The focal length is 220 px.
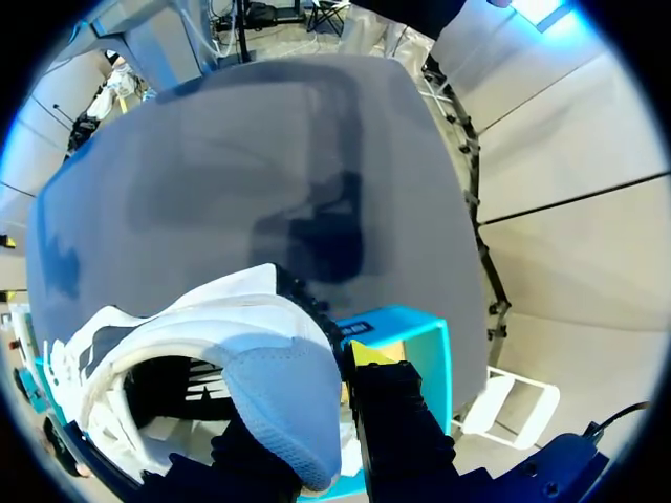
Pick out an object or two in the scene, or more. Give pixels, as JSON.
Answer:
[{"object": "pale blue heel collar", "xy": [283, 402]}]

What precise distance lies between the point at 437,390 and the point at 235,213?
445mm

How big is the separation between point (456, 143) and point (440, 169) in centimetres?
138.1

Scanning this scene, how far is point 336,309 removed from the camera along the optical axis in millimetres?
371

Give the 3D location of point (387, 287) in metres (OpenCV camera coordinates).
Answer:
(0.097, 0.056, 0.389)

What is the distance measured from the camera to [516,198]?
2.911ft

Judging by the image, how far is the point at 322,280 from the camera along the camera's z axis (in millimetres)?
371

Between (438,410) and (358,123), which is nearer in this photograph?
(438,410)

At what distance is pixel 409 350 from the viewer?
35.9 centimetres

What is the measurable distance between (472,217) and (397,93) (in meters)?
1.20

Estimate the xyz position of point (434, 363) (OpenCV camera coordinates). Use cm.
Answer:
(14.9, 15.7, 27.7)

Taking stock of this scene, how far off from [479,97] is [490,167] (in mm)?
636

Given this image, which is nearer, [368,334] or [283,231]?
[368,334]

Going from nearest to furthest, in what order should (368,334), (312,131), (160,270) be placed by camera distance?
1. (368,334)
2. (160,270)
3. (312,131)

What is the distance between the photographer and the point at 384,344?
236 millimetres

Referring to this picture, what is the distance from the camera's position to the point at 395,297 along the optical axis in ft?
1.28

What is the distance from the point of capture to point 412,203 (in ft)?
1.35

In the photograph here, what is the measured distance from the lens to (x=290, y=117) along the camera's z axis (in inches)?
15.07
